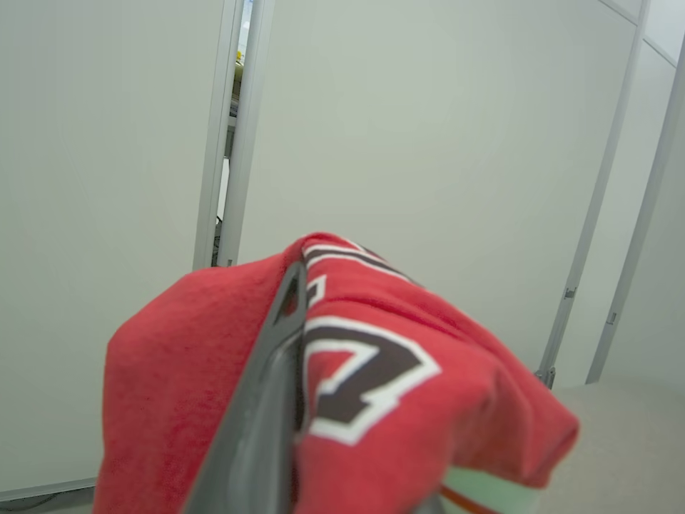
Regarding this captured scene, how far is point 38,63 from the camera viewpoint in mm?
422

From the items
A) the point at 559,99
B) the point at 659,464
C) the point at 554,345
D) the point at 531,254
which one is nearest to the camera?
the point at 659,464

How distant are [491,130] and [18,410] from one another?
107.8 centimetres

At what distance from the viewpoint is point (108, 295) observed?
0.535 meters

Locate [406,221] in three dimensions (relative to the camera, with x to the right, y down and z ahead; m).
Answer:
(0.140, -0.079, 0.789)

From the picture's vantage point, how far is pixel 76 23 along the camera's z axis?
0.432 meters

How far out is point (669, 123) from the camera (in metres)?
1.001

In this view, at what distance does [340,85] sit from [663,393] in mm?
998

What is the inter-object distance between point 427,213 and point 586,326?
772mm

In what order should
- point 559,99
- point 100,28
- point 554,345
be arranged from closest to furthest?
point 100,28
point 559,99
point 554,345

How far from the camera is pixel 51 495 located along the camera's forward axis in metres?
0.604

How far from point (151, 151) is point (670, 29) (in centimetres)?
141.7

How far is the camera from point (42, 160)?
45.1 centimetres

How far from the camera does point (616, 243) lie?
110.0 centimetres

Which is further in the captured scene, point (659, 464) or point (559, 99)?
point (559, 99)

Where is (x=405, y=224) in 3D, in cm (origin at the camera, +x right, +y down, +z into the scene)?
(13.9, -7.3, 79.1)

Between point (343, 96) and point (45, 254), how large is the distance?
55.5 cm

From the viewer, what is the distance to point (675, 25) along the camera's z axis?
98.0 centimetres

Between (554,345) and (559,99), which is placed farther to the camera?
(554,345)

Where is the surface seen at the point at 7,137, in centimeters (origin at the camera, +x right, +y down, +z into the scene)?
(-45.3, -16.2, 42.5)

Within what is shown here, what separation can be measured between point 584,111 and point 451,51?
51.7cm

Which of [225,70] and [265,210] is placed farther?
[265,210]

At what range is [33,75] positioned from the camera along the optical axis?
1.388 feet
